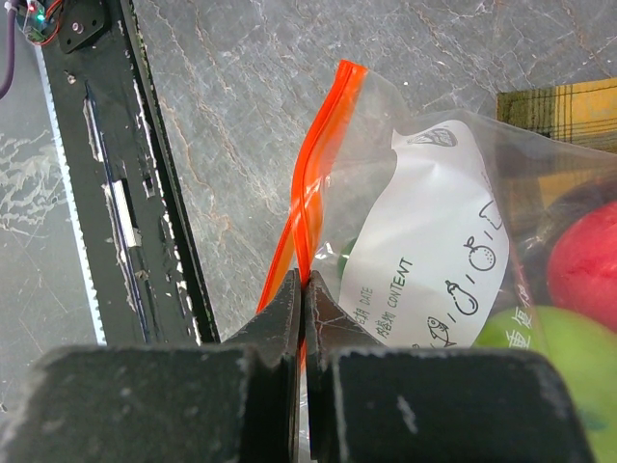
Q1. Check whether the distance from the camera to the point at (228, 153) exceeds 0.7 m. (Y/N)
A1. N

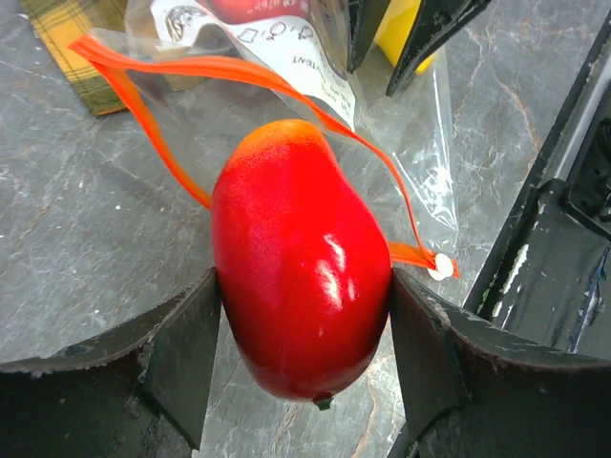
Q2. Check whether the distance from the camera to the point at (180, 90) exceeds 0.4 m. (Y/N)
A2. N

